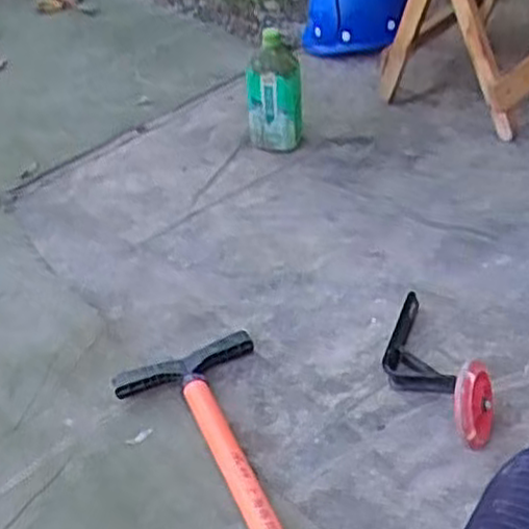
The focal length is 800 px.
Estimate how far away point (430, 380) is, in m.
0.989
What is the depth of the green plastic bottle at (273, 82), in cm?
145.7
